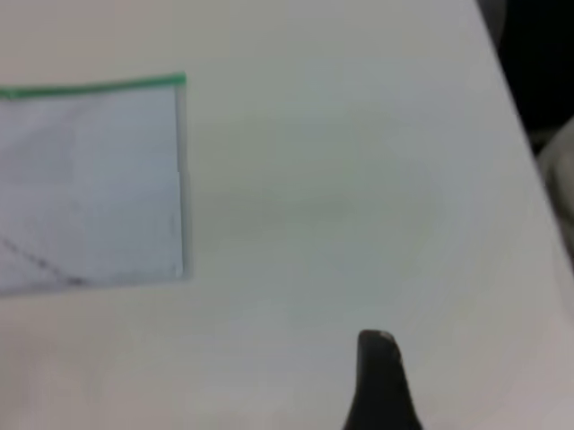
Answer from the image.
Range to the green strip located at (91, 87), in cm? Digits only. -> 60.0
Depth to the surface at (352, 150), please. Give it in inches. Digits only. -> 22.0
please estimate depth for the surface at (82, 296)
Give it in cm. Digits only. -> 49.9
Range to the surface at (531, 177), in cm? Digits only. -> 53.9
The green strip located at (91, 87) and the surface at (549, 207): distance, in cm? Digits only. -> 48.7
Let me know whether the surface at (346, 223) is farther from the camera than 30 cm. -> yes
